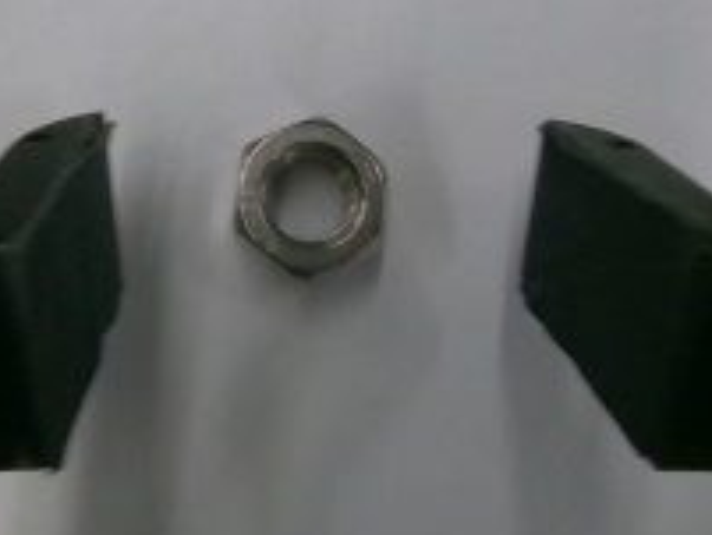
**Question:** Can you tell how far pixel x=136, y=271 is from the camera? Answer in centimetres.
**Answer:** 12 cm

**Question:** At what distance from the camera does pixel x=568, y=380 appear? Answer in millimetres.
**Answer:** 128 mm

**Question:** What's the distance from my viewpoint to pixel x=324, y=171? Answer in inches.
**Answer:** 5 in

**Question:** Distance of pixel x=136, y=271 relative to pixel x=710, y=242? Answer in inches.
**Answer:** 3 in

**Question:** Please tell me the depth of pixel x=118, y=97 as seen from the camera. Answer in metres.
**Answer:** 0.11 m

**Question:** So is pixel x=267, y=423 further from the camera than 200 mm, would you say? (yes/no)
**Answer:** No

